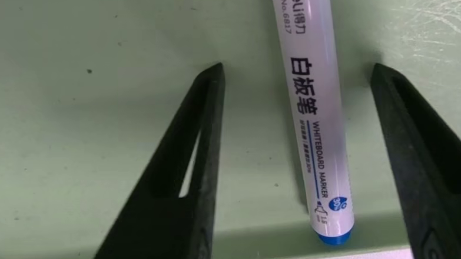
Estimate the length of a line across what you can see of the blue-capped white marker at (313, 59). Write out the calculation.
Real span ≈ 1.4 cm
Endpoints: (284, 62), (336, 57)
Span in the image = √((336 − 284)² + (62 − 57)²) = 52 px
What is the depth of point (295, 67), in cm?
10.6
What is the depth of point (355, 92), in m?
0.124
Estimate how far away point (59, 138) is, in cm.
13.2
